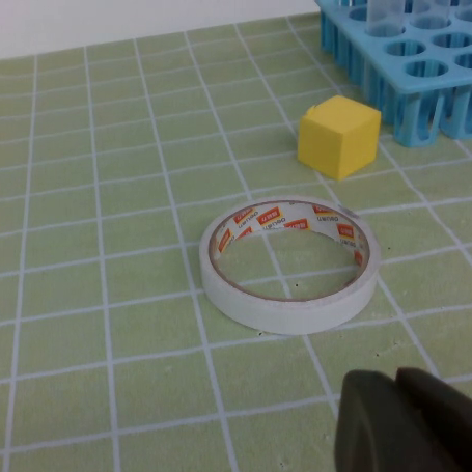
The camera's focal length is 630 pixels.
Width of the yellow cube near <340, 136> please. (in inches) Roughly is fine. 2
